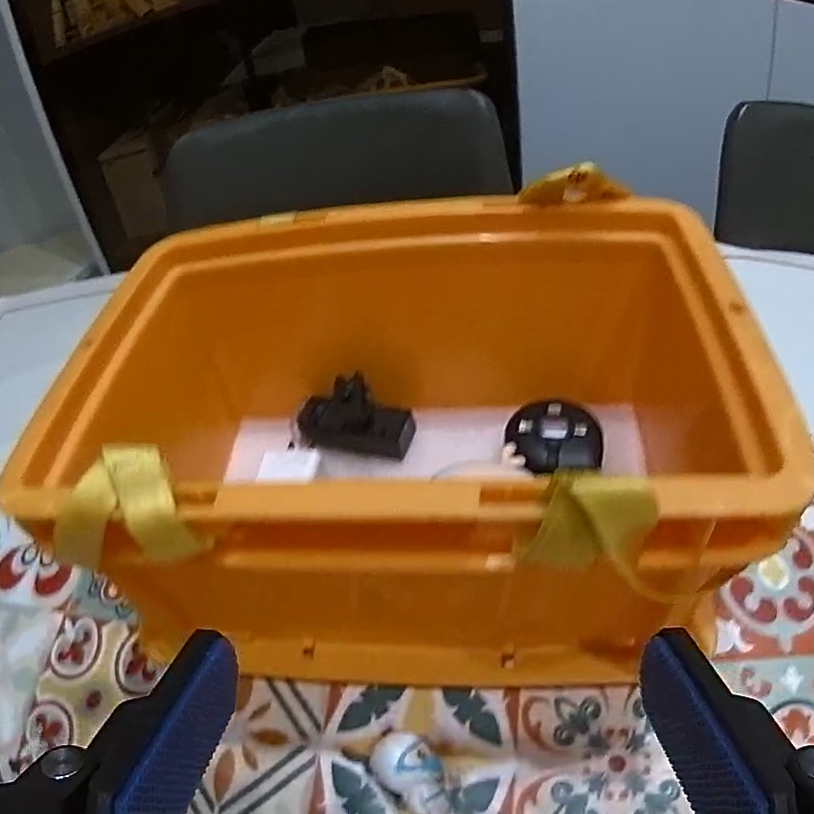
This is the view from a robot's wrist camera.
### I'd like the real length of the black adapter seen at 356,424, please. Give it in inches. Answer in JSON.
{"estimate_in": 2.8}

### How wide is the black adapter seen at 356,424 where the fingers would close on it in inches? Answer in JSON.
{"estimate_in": 1.9}

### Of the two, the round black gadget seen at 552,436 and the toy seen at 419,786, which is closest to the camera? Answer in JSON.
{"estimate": "toy"}

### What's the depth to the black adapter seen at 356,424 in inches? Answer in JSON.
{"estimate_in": 13.7}

